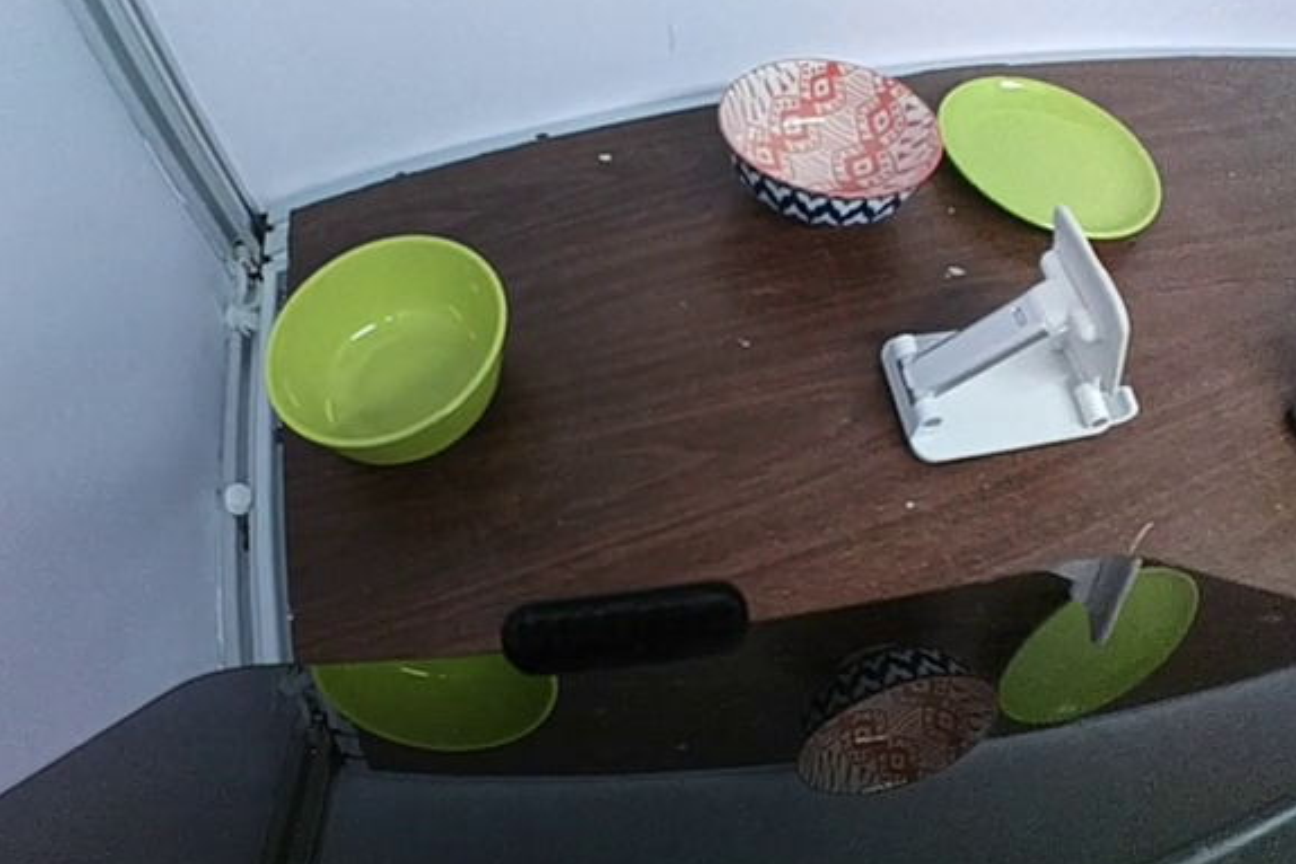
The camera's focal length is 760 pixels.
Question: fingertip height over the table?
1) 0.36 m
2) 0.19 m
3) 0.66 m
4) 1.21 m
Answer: 2

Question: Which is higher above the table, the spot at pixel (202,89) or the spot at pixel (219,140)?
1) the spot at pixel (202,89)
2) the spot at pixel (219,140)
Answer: 1

